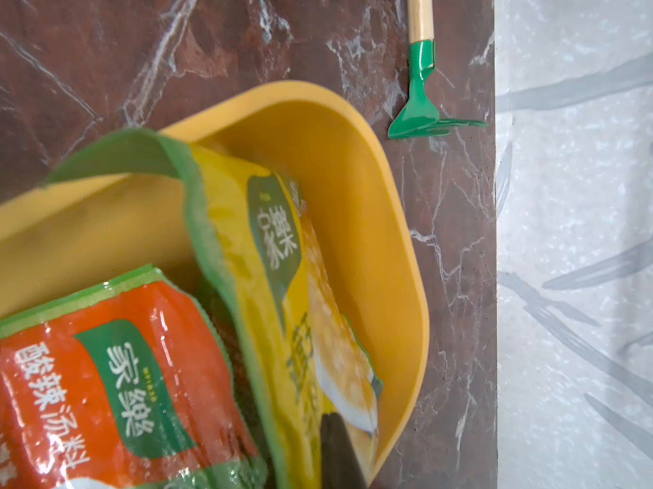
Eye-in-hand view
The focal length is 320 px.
Work out how far the orange-red packet @ (78, 400) is from the camera's viewpoint. Use a full sentence.
The depth of the orange-red packet @ (78, 400) is 3 inches.

Work out how far the yellow tray @ (359, 156) is from the camera's viewpoint. Use a full sentence.
Measured from the camera, the yellow tray @ (359, 156) is 5 inches away.

how far is it point (103, 410) to the yellow tray @ (359, 156)
Use a full sentence.
The distance of point (103, 410) from the yellow tray @ (359, 156) is about 5 inches.

How far is point (124, 118) from me, looking through this camera? Use a full sentence.
Point (124, 118) has a depth from the camera of 5 inches.

Next, the distance between the orange-red packet @ (78, 400) and point (21, 19). Use a full sentence.
In the real scene, the orange-red packet @ (78, 400) and point (21, 19) are separated by 5 inches, point to point.

please estimate depth for point (72, 127)
Use a full sentence.
Seen from the camera, point (72, 127) lies at a depth of 5 inches.

What's the straight distance from point (72, 127) over to point (355, 132)? Use a full sentence.
The distance of point (72, 127) from point (355, 132) is about 4 inches.

If you measured from the camera, would point (21, 19) or point (550, 269) be closer? Use a full sentence.
Weighing point (21, 19) against point (550, 269) for camera distance, the nearer is point (21, 19).

